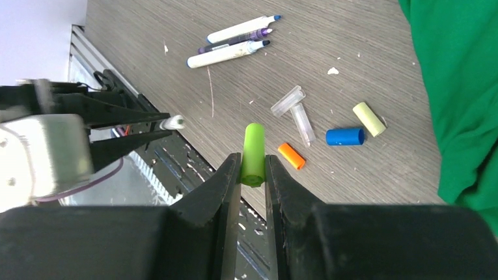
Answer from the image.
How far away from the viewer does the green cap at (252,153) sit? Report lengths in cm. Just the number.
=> 14.2
